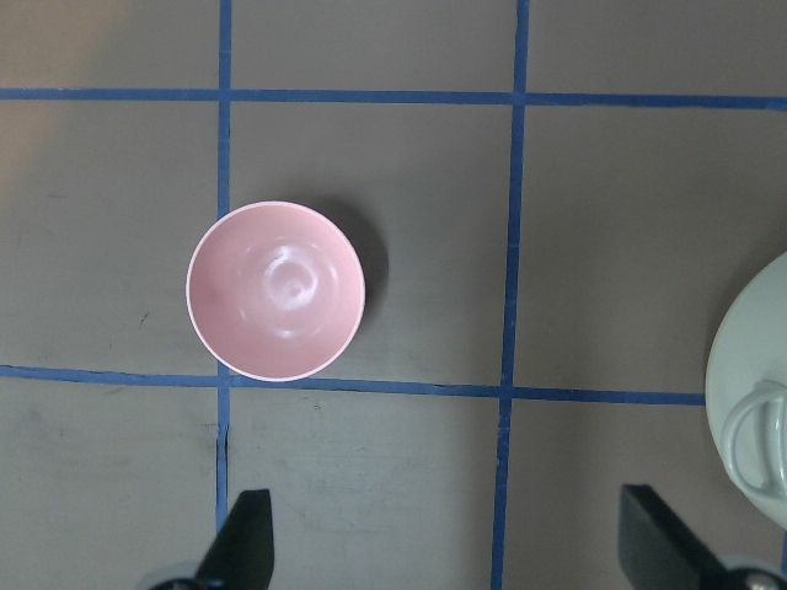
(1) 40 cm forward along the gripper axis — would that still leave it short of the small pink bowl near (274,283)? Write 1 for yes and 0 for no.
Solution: 0
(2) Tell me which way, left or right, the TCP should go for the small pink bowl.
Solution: Left.
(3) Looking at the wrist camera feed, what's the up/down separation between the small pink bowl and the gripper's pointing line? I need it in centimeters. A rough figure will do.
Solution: Up by 3 cm.
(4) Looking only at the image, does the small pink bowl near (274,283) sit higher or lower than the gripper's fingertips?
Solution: Higher.
